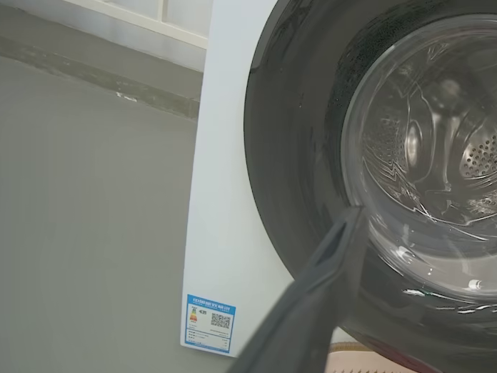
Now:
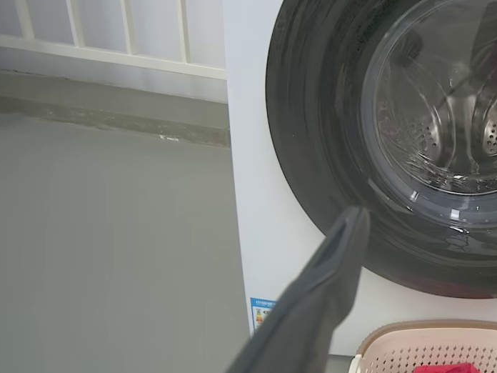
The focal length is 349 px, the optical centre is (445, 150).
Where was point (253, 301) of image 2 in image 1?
[190, 299]
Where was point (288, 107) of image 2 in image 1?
[270, 101]
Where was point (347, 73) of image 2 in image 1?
[341, 77]
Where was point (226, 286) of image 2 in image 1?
[161, 272]
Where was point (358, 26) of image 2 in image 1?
[363, 31]
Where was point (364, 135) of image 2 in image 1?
[346, 142]
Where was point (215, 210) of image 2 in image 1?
[163, 185]
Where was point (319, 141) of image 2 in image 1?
[297, 142]
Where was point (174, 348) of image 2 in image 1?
[92, 334]
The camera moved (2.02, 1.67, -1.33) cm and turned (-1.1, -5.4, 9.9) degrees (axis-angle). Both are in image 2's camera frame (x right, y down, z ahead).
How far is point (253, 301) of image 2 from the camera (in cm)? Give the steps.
Same point in image 1: (190, 299)
Lens distortion: too large to triangulate
Depth ≈ 48.2 cm
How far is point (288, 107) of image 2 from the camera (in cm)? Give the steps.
Same point in image 1: (270, 101)
Lens distortion: small
With the camera's turn undone = (270, 101) rotated by (1.1, 5.4, -9.9) degrees = (303, 123)
Shift in y = 123 - 107 = 16 px
Pixels from centre = 123 - 150 = -27 px
Depth = (focal length × move down - pixels from centre × move ahead) / shift = (349 × 1.67 - (-27) × (-1.33)) / 16 = (582.83 - 35.91) / 16 = 546.92 / 16 = 34.2 cm
